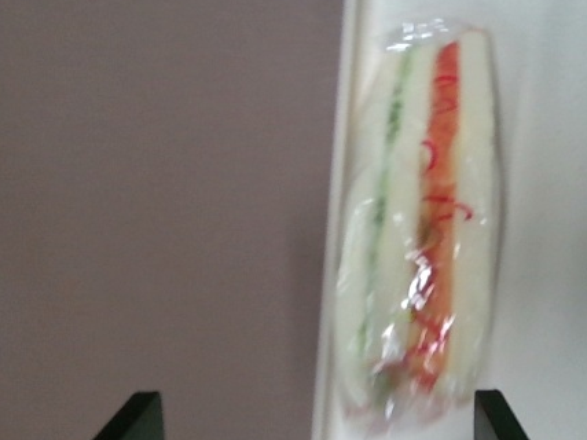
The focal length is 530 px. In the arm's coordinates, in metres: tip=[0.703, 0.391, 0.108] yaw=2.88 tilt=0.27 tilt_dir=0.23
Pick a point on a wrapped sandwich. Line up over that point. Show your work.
Wrapped sandwich: at (418, 234)
Where the gripper would land: (384, 278)
Gap right in the picture ≈ 0.015 m
Gap up in the picture ≈ 0.022 m
Picture right, in the arm's axes = (cos(yaw), sin(yaw)) = (cos(2.88), sin(2.88)) = (-0.966, 0.259)
Picture up, in the arm's axes = (-sin(yaw), cos(yaw)) = (-0.259, -0.966)
Move = gap right × picture right + gap up × picture up = 0.015 × (-0.966, 0.259) + 0.022 × (-0.259, -0.966) = (-0.020, -0.017) m
Target = tip + move = (0.703, 0.391) + (-0.020, -0.017) = (0.683, 0.374) m
Length of the move = √((-0.020)² + (-0.017)²) = 0.026 m
Lined up to begin with (within 0.02 m)? 0.026 ≥ 0.02, so no
